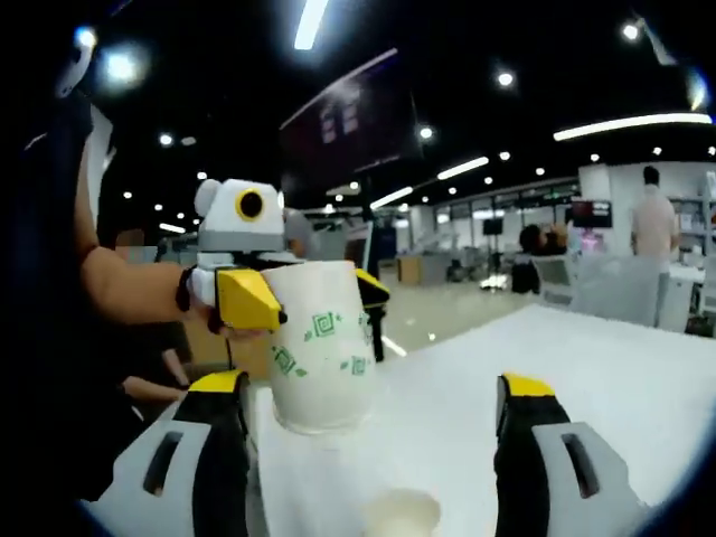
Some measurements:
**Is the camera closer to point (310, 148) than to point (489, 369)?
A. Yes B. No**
B

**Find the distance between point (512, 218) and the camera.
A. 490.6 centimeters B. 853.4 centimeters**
A

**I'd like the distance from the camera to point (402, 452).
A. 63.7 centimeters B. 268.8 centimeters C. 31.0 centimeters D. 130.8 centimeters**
C

